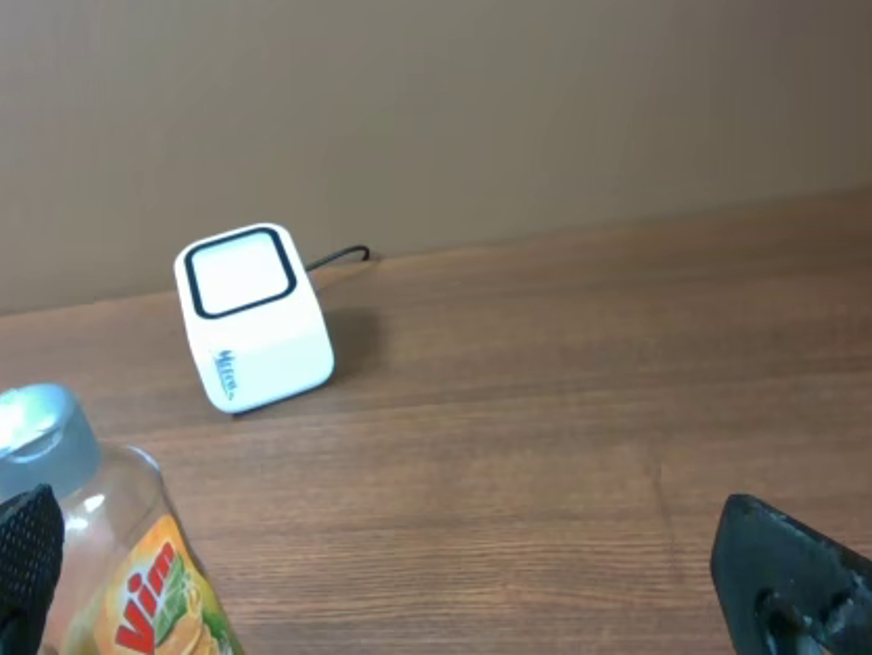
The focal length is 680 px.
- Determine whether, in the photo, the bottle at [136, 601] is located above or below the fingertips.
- The bottle at [136, 601] appears below the fingertips in the photo.
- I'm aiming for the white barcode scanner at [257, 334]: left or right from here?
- Left, I think.
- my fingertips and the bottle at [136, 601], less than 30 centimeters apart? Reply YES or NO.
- YES
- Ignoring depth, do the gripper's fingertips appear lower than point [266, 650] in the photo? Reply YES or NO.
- NO.
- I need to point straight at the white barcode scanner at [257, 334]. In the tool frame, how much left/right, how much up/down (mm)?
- Move the gripper 88 millimeters left and 149 millimeters down.
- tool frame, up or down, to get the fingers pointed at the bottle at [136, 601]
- To aim directly at the bottle at [136, 601], the end effector must shift, in its own frame, down.
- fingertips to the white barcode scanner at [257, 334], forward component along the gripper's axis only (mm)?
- About 319 millimeters along the axis.
